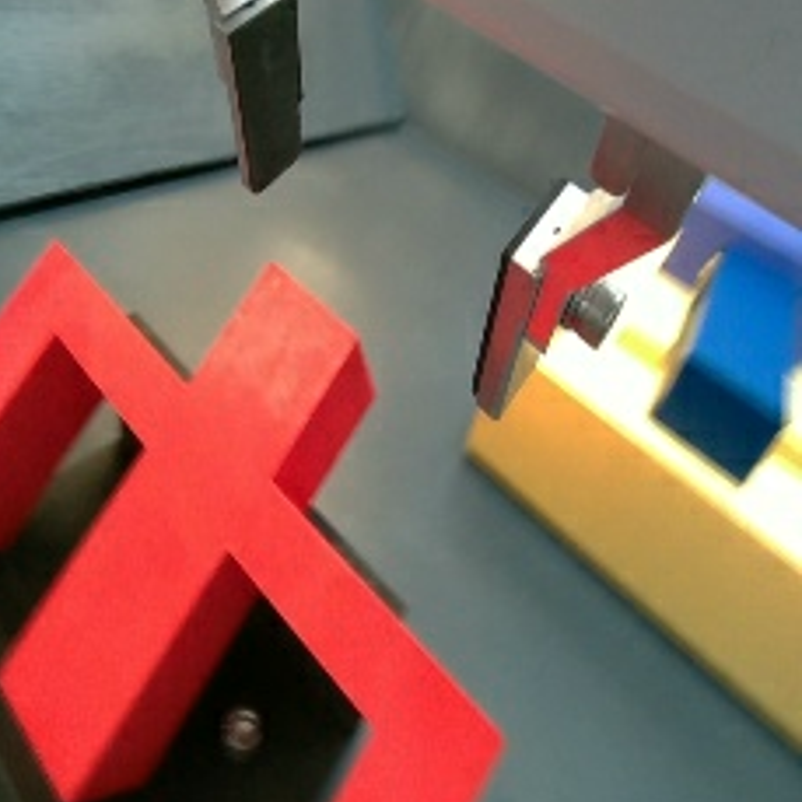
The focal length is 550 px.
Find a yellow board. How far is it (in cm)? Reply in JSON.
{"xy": [716, 558], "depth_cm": 20.7}
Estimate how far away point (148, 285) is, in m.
0.289
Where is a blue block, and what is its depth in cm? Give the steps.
Position in the image: (726, 397)
Endpoints: (693, 341), (786, 380)
Size in the image = √((786 − 693)² + (380 − 341)²) = 101 px
Physical size ≈ 3.7 cm
Distance = focal length × physical size ÷ size in the image = 550 × 3.7 ÷ 101 = 20.1 cm
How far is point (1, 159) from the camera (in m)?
0.288
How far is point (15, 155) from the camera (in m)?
0.293
